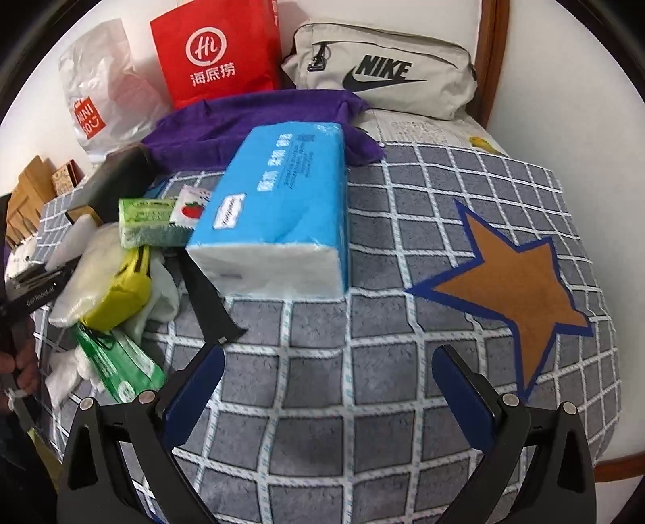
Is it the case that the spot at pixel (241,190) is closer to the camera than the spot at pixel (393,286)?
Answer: yes
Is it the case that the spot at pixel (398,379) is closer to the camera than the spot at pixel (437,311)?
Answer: yes
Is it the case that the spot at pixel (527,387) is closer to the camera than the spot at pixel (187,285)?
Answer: yes
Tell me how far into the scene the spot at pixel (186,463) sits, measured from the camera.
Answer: around 3.9 inches
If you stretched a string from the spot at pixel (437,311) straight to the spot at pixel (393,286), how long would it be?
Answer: around 1.3 inches
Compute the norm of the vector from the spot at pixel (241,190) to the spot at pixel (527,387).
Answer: around 9.3 inches
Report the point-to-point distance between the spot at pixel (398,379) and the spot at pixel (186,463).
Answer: around 5.5 inches
